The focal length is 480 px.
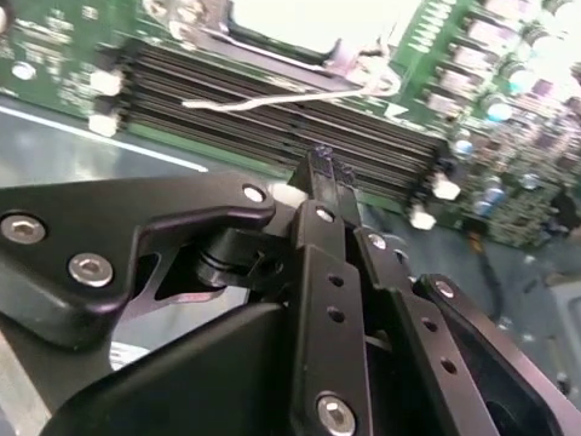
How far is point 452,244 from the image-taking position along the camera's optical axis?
0.241m

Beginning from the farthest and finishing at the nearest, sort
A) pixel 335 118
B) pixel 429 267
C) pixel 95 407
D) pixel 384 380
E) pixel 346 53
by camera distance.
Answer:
pixel 429 267
pixel 335 118
pixel 346 53
pixel 384 380
pixel 95 407

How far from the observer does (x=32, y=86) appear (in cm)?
20.7

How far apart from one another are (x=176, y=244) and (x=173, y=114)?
12.7cm

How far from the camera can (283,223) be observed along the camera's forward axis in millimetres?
115

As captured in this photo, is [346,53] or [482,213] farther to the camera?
[482,213]

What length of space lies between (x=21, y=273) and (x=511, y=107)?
0.192m

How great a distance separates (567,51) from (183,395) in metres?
0.186

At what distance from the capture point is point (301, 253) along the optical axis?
96 mm

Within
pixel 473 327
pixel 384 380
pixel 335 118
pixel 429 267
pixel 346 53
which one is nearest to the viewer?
pixel 384 380

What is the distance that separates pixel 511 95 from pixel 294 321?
0.521 feet

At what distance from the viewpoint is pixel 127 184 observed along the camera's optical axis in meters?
0.092

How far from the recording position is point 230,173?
0.114 meters

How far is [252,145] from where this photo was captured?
0.218 meters

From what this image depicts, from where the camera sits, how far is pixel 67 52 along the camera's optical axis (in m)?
0.195

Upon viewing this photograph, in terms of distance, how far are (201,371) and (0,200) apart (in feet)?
0.134

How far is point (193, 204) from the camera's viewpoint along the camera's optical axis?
0.317 ft

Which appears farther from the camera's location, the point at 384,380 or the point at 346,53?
the point at 346,53

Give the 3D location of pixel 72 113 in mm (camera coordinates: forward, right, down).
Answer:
(215, -99, -48)

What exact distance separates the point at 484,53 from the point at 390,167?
0.063 meters

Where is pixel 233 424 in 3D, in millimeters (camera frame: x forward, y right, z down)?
(64, -8, 27)

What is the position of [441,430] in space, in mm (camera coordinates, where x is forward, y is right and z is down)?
(70, 22, 31)
